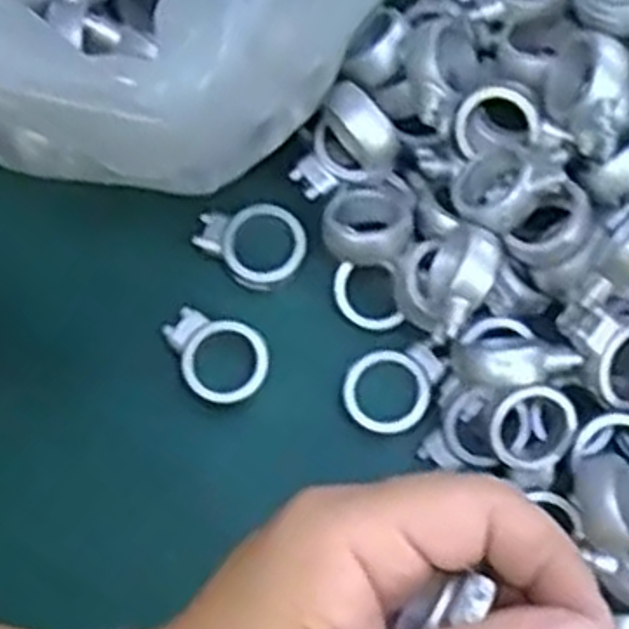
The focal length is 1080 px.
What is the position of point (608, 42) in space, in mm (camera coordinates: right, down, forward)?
(82, -76, 305)

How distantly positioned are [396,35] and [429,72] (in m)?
0.016

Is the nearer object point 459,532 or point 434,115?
point 459,532

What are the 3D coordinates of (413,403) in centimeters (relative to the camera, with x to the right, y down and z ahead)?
(3.0, 2.7, 32.2)

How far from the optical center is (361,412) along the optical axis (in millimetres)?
322

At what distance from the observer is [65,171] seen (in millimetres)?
324

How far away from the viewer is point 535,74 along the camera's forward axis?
0.322 metres

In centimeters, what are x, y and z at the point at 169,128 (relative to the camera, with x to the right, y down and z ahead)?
(-3.2, -4.1, 24.5)

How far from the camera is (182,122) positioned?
0.807 ft

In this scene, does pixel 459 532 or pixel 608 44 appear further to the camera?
pixel 608 44

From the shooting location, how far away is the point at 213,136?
0.867 ft

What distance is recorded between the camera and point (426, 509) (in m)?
0.232

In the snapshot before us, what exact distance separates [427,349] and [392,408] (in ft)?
0.069

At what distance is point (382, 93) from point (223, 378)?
100 millimetres

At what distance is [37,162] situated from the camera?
1.054 feet

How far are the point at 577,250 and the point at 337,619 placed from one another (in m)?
0.136

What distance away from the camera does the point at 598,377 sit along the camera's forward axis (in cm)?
29.9

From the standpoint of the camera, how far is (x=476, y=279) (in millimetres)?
298

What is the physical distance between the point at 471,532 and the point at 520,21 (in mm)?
169

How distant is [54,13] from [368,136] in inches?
3.62
